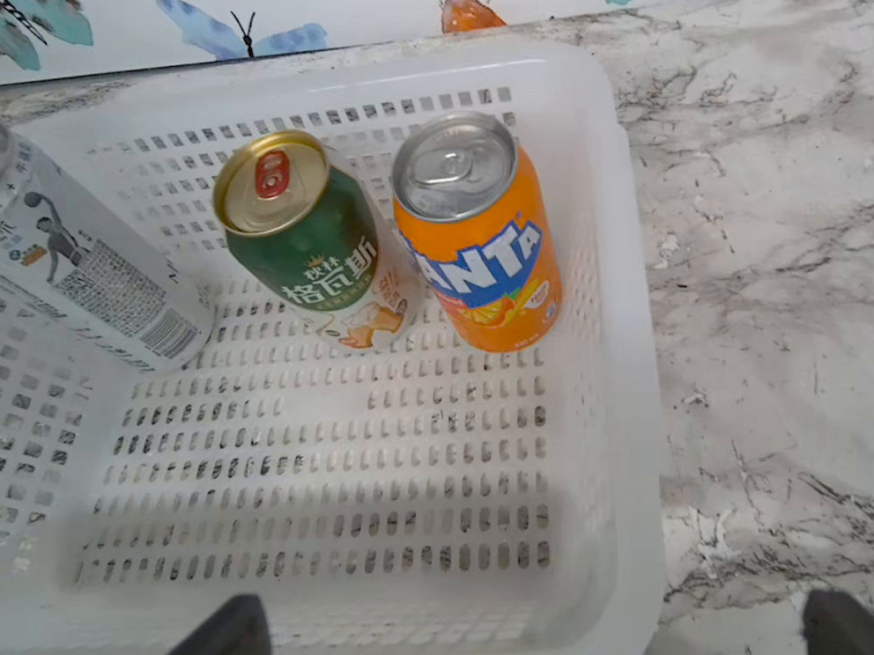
how far the orange Fanta can @ (x=468, y=187) from gripper fingers
Reply in plain English.
Measured at the fingertips, my distance to the orange Fanta can @ (x=468, y=187) is 6.7 in.

remaining fingertip advance to the green can @ (x=309, y=239)? Reply in plain English.
The approach-axis offset between the TCP and the green can @ (x=309, y=239) is 6.7 in.

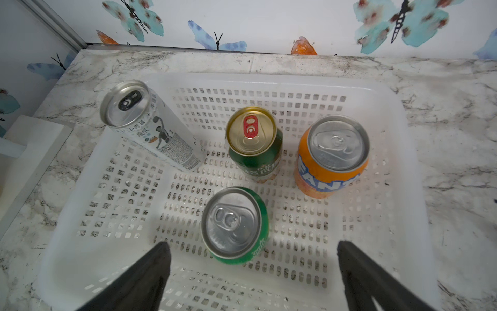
how far the orange Fanta can @ (x=334, y=146) from gripper fingers
Reply in plain English.
Measured at the fingertips, my distance to the orange Fanta can @ (x=334, y=146) is 4.5 in.

remaining fingertip advance to the tall silver can @ (x=135, y=112)? Reply in plain English.
The approach-axis offset between the TCP and the tall silver can @ (x=135, y=112) is 4.0 in.

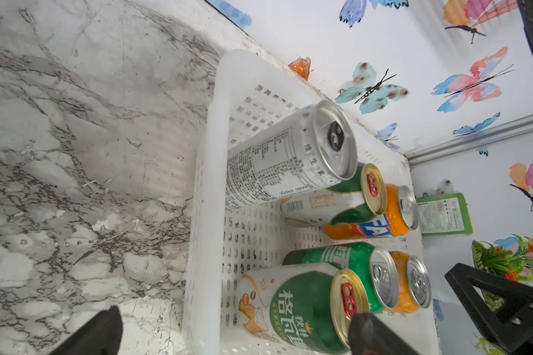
how far the white lattice basket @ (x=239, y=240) from gripper fingers
Reply in plain English.
Measured at the fingertips, my distance to the white lattice basket is 7.5 in.

remaining fingertip advance to the bright green can @ (x=362, y=257)? Reply in plain English.
The approach-axis offset between the TCP and the bright green can @ (x=362, y=257) is 4.6 in.

